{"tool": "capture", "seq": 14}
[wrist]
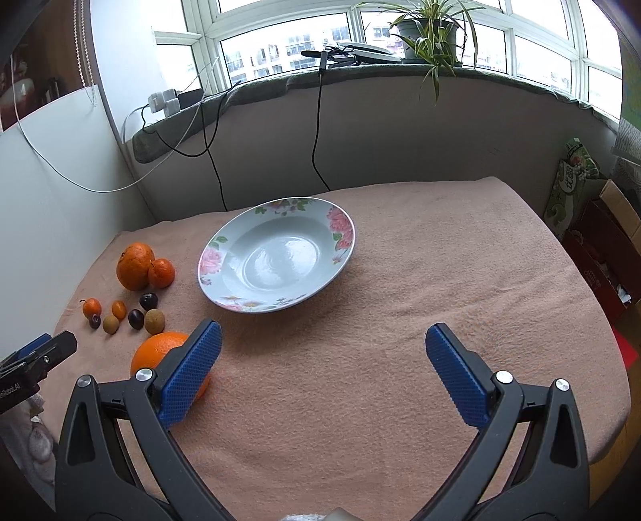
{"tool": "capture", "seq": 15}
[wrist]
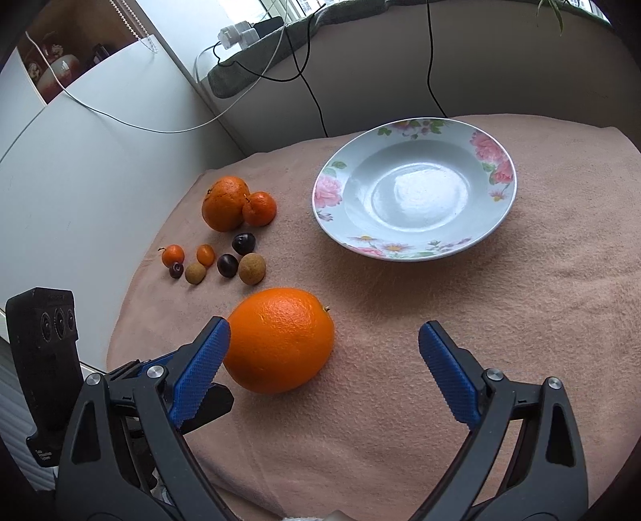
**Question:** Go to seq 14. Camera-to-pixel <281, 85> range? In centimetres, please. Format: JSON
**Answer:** {"result_cm": 38.1}

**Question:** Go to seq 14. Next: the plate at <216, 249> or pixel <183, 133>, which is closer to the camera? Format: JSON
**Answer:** {"result": "plate at <216, 249>"}

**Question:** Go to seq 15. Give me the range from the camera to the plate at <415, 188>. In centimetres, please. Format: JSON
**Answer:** {"result_cm": 20.9}

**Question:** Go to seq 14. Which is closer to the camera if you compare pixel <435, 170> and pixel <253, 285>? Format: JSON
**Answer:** {"result": "pixel <253, 285>"}

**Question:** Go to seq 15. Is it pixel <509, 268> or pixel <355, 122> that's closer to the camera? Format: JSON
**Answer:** {"result": "pixel <509, 268>"}

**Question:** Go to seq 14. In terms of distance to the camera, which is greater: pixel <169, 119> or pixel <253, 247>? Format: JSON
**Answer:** {"result": "pixel <169, 119>"}

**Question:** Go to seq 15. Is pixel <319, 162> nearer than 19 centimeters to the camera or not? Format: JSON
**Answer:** {"result": false}

